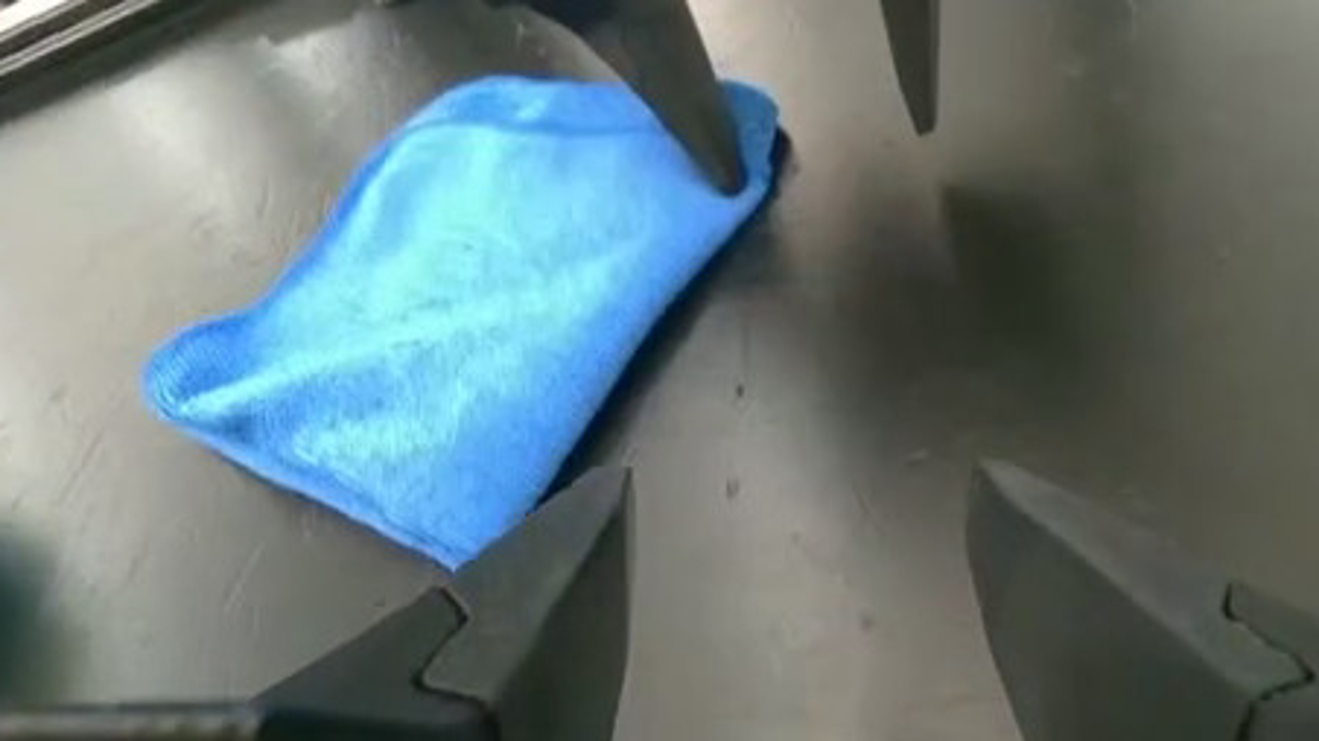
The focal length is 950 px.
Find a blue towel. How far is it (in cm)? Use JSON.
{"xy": [398, 386], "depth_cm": 23.9}
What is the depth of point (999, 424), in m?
0.190
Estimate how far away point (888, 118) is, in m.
0.258
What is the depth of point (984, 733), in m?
0.156
